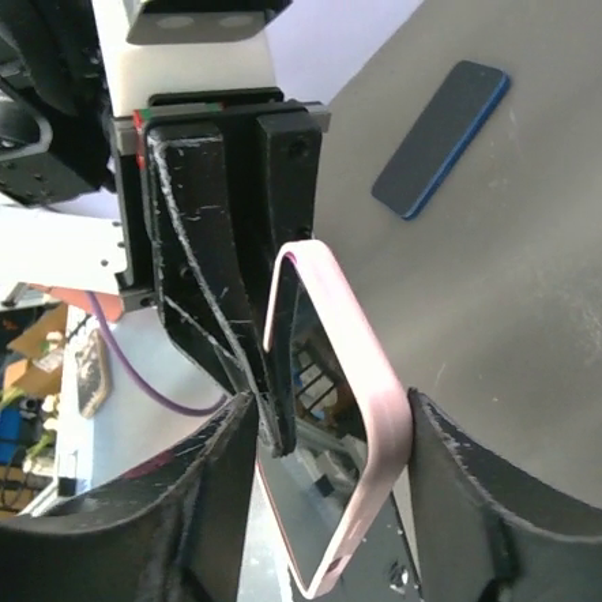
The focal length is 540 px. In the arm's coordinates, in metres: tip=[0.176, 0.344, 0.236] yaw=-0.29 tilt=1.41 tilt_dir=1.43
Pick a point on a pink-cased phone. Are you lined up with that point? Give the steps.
Pink-cased phone: pixel (380, 395)
Going straight down, the gripper lands at: (358, 413)
Gap right in the picture ≈ 0.023 m
Gap up in the picture ≈ -0.006 m (measured parallel to the ground, though from here the point appears above the landing spot)
Picture right, in the arm's axes = (cos(yaw), sin(yaw)) = (cos(-0.29), sin(-0.29)) = (0.958, -0.286)
Picture up, in the arm's axes = (-sin(yaw), cos(yaw)) = (0.286, 0.958)
Move = gap right × picture right + gap up × picture up = 0.023 × (0.958, -0.286) + (-0.006) × (0.286, 0.958) = (0.020, -0.012) m
Goal = tip + move = (0.176, 0.344) + (0.020, -0.012) = (0.196, 0.332) m
Distance to move = √(0.020² + (-0.012)²) = 0.023 m
Lined up (within 0.02 m)? 0.023 ≥ 0.02, so no
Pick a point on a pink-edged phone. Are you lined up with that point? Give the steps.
Pink-edged phone: pixel (326, 489)
Going straight down, the gripper lands at: (358, 413)
Gap right in the picture ≈ -0.032 m
Gap up in the picture ≈ -0.015 m
Picture right, in the arm's axes = (cos(yaw), sin(yaw)) = (cos(-0.29), sin(-0.29)) = (0.958, -0.286)
Picture up, in the arm's axes = (-sin(yaw), cos(yaw)) = (0.286, 0.958)
Move = gap right × picture right + gap up × picture up = -0.032 × (0.958, -0.286) + (-0.015) × (0.286, 0.958) = (-0.035, -0.005) m
Goal = tip + move = (0.176, 0.344) + (-0.035, -0.005) = (0.141, 0.339) m
Distance to move = √((-0.035)² + (-0.005)²) = 0.035 m
Lined up (within 0.02 m)? 0.035 ≥ 0.02, so no
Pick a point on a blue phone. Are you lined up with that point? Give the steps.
Blue phone: pixel (471, 91)
Going straight down, the gripper lands at: (358, 413)
Gap right in the picture ≈ -0.026 m (measured parallel to the ground, though from here the point appears right of the landing spot)
Gap up in the picture ≈ 0.349 m
Picture right, in the arm's axes = (cos(yaw), sin(yaw)) = (cos(-0.29), sin(-0.29)) = (0.958, -0.286)
Picture up, in the arm's axes = (-sin(yaw), cos(yaw)) = (0.286, 0.958)
Move = gap right × picture right + gap up × picture up = -0.026 × (0.958, -0.286) + 0.349 × (0.286, 0.958) = (0.075, 0.342) m
Goal = tip + move = (0.176, 0.344) + (0.075, 0.342) = (0.251, 0.686) m
Distance to move = √(0.075² + 0.342²) = 0.350 m
Lined up (within 0.02 m)? 0.350 ≥ 0.02, so no
